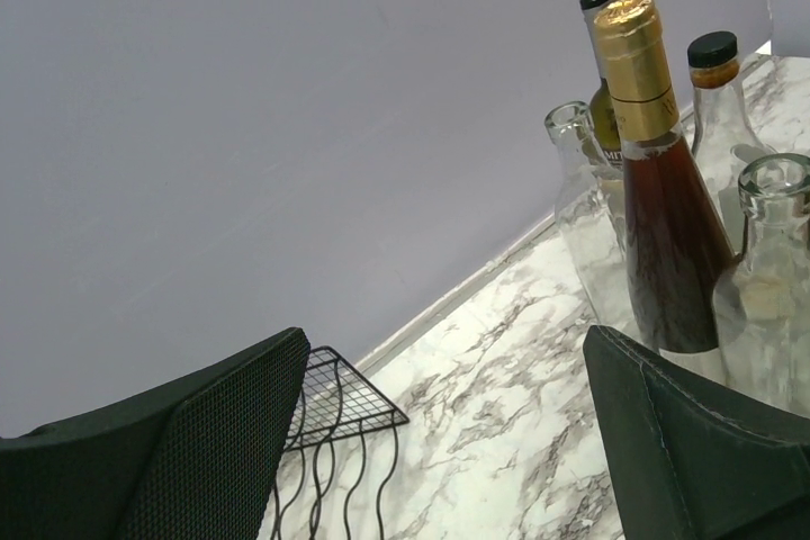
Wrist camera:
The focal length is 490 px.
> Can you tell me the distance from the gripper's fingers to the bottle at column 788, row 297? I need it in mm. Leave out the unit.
180
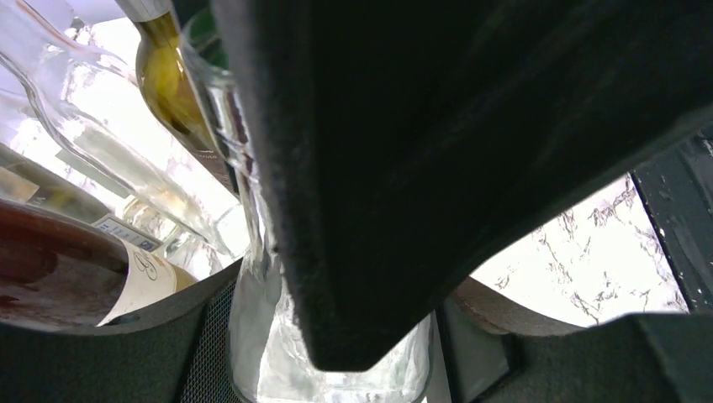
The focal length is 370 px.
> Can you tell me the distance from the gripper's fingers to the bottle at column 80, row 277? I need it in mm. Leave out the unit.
169
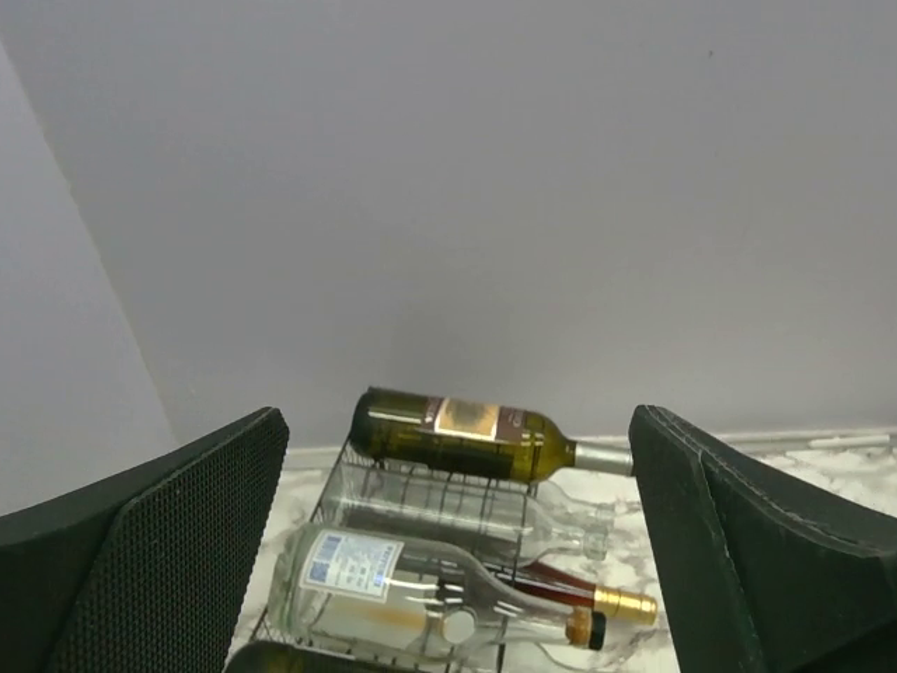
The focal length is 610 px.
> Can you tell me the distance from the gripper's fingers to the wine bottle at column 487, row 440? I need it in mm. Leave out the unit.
445
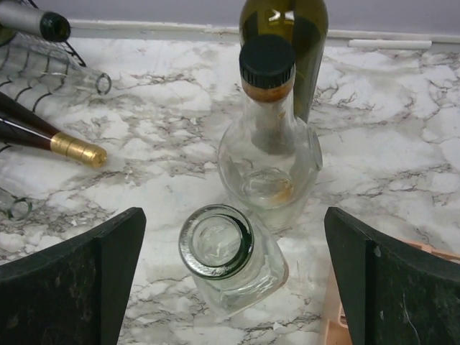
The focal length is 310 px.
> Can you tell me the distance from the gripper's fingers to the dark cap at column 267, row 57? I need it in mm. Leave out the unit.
79
